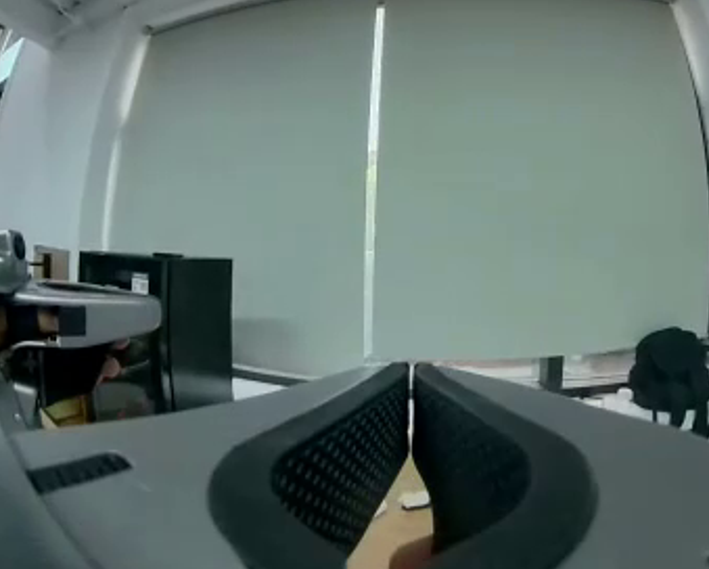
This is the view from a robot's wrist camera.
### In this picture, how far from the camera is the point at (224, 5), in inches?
55.7 inches or so.

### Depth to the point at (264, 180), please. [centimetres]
Looks like 145.5 centimetres.

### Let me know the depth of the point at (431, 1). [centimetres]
Looks like 112.7 centimetres.

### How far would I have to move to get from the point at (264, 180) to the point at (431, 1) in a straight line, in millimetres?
Around 1223 millimetres.

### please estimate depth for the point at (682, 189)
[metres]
Depth: 0.951 metres.

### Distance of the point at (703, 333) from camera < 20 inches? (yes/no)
no

